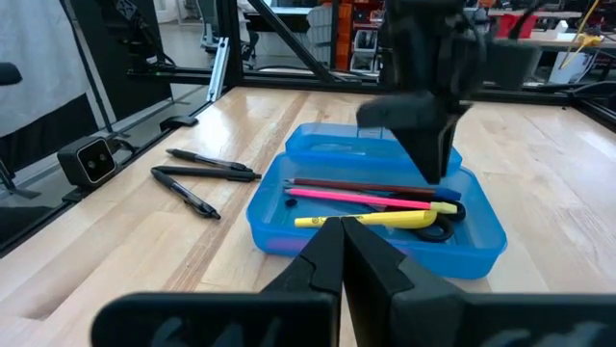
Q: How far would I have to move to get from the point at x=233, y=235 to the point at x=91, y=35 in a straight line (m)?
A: 2.548
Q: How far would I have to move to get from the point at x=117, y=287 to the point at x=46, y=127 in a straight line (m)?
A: 2.236
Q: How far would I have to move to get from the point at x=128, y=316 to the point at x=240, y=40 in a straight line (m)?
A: 0.730
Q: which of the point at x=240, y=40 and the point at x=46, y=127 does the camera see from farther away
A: point at x=46, y=127
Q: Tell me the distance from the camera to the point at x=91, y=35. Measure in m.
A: 2.142
